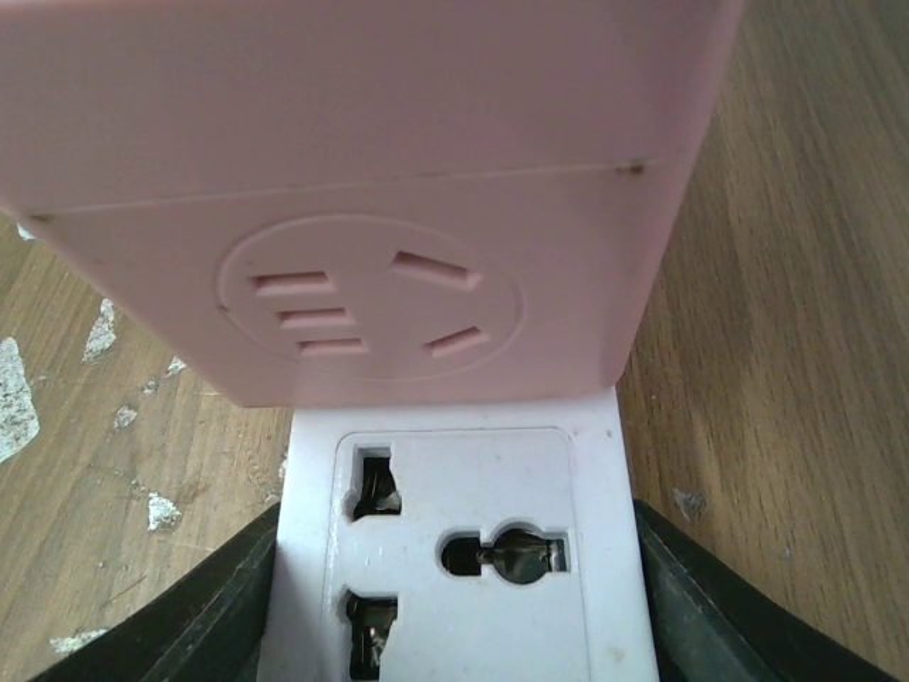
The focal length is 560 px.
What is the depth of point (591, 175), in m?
0.047
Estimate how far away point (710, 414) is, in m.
0.111
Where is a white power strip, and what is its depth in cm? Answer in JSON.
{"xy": [387, 486], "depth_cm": 8.4}
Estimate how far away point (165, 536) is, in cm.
10.8
